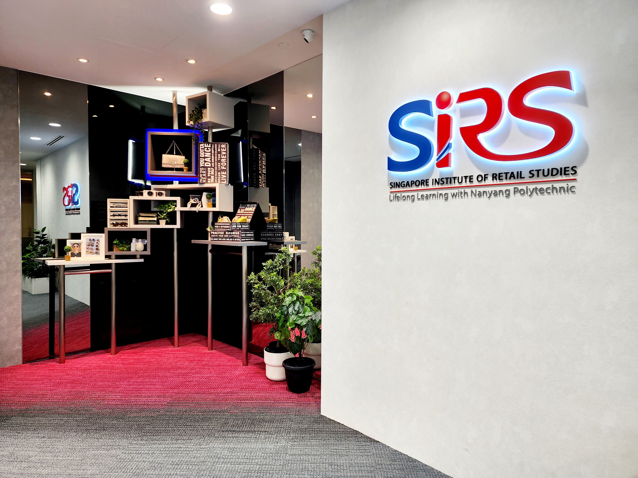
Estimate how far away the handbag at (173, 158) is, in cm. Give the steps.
Edge pixels: (173, 140), (173, 167)
True size ≈ 30.0 cm
Apparent size = 167 - 140 = 27 px
Focal length ≈ 420 px
Distance from the camera = focal length * true size / apparent size = 420 * 30.0 / 27 = 466.7 cm
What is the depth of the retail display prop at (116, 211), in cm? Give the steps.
Edge pixels: (117, 198), (117, 226)
True size ≈ 29.4 cm
Apparent size = 226 - 198 = 28 px
Distance from the camera = focal length * true size / apparent size = 420 * 29.4 / 28 = 441.0 cm
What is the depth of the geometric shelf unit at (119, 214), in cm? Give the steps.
Edge pixels: (118, 198), (118, 227)
True size ≈ 29.5 cm
Apparent size = 227 - 198 = 29 px
Distance from the camera = focal length * true size / apparent size = 420 * 29.5 / 29 = 427.2 cm
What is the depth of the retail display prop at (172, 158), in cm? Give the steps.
Edge pixels: (173, 140), (173, 167)
True size ≈ 30.0 cm
Apparent size = 167 - 140 = 27 px
Distance from the camera = focal length * true size / apparent size = 420 * 30.0 / 27 = 466.7 cm
